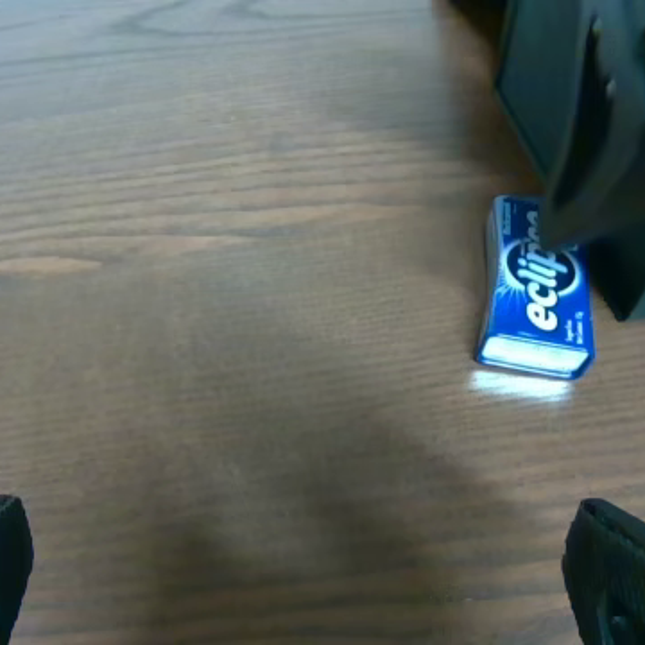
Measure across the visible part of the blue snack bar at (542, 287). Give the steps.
True size ≈ 3.8 cm
Edge pixels: (490, 283), (588, 292)
Size in the image = √((588 - 490)² + (292 - 283)²) = 98 px
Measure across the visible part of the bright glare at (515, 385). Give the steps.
True size ≈ 3.7 cm
Edge pixels: (471, 380), (569, 393)
Size in the image = √((569 - 471)² + (393 - 380)²) = 99 px
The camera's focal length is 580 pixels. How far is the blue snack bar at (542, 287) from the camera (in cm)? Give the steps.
Distance = focal length · true size / size in the image = 580 · 3.8 / 98 = 22.5 cm
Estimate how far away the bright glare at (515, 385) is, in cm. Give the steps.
Distance = focal length · true size / size in the image = 580 · 3.7 / 99 = 21.7 cm
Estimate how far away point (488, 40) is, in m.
0.383
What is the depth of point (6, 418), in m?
0.234
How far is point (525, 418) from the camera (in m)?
0.219
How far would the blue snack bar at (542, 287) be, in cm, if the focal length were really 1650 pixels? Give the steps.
Distance = focal length · true size / size in the image = 1650 · 3.8 / 98 = 64.0 cm
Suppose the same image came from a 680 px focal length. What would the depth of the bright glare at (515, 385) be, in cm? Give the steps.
Distance = focal length · true size / size in the image = 680 · 3.7 / 99 = 25.4 cm
